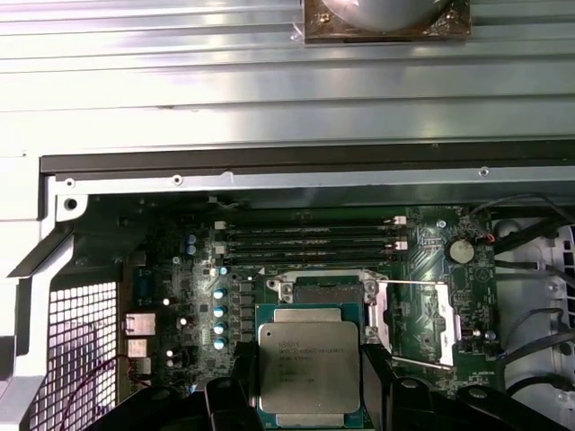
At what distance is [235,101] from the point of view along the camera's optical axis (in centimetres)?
33.4

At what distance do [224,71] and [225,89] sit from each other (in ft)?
0.060

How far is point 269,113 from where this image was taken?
0.332 m

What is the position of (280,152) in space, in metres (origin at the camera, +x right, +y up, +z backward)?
(-0.003, 0.031, -0.160)

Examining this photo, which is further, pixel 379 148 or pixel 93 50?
pixel 93 50

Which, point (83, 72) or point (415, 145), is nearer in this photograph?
point (415, 145)

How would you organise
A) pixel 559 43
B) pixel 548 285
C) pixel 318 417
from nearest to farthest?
pixel 318 417 → pixel 548 285 → pixel 559 43

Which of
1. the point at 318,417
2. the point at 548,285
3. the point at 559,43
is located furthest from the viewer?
the point at 559,43

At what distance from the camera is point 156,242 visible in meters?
0.309

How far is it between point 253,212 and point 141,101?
0.155 meters

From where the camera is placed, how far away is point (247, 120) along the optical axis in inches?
13.06

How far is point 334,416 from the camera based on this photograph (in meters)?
0.150

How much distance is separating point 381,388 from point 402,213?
0.213 metres

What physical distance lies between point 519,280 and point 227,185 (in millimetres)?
289

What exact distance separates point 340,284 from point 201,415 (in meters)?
0.211

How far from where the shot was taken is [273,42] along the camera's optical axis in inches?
13.33

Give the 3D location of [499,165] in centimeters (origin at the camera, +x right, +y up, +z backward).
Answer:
(9.5, 2.5, -15.8)

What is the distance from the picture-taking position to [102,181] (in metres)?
0.162

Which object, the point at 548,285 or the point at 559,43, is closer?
the point at 548,285

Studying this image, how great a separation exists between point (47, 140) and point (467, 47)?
40.8 centimetres

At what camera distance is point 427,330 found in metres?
0.298

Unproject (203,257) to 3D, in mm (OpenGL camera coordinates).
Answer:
(-73, -32, -307)

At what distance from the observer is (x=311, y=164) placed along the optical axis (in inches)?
6.31
